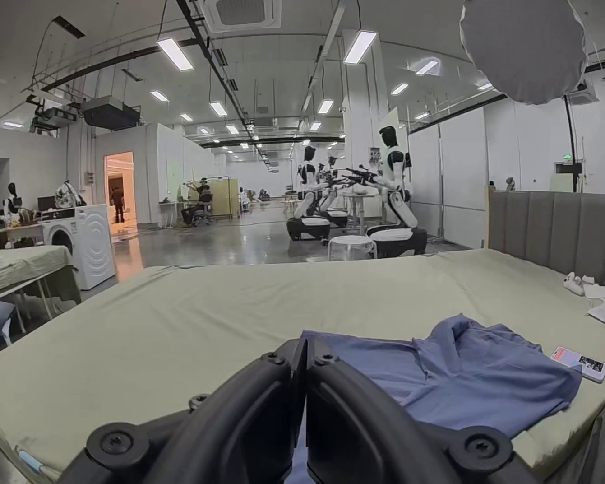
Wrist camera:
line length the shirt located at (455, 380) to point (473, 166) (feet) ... 10.3
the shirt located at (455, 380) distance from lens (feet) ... 1.2
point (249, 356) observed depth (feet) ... 1.7
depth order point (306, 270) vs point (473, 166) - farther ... point (473, 166)
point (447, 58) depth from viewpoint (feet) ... 20.2
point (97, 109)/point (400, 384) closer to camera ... point (400, 384)
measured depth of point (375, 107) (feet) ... 19.5
